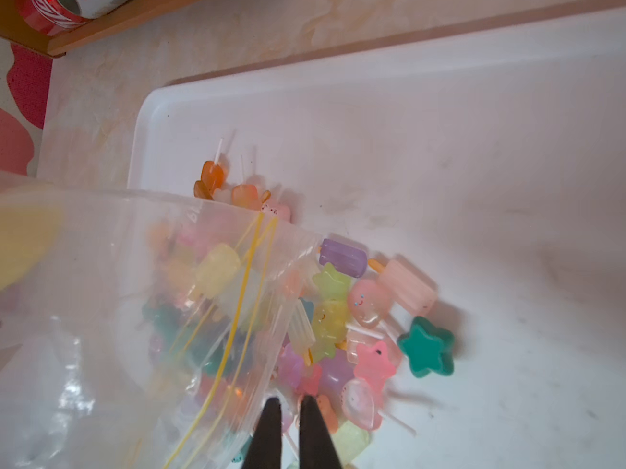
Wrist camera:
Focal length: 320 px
Query: How long is a straight line from the fingertips to the white tray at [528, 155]?
a: 129 mm
b: 59 mm
c: 281 mm
Result: a
